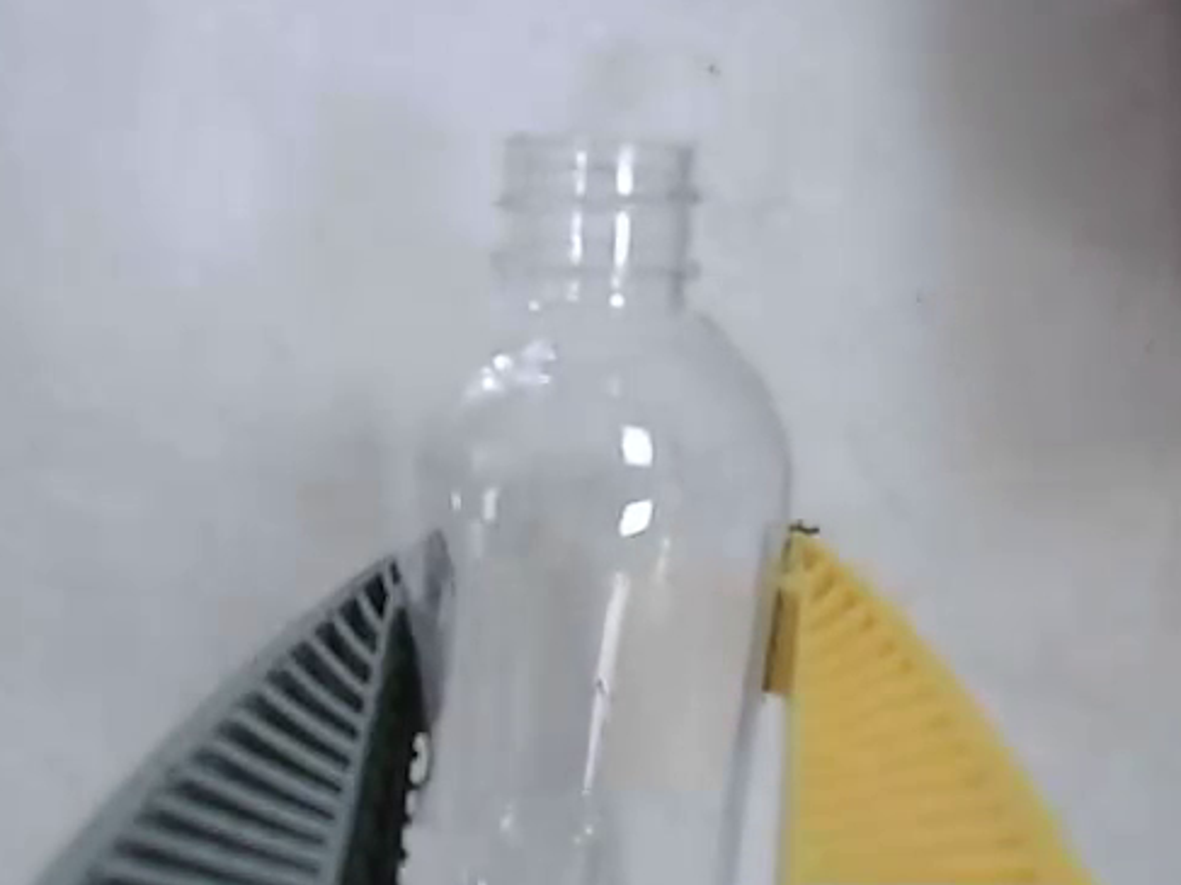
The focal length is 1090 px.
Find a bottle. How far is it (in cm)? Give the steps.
Location: (532, 881)
Opposite edges: (452, 558), (771, 577)
Span in the image = sqrt((771 - 452)**2 + (577 - 558)**2) = 320 px
Real span ~ 4.0 cm
Distance from the camera = focal length * real span / span in the image = 1090 * 4.0 / 320 = 13.6 cm
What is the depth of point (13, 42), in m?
0.166
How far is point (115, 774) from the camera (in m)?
0.157
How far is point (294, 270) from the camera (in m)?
0.158
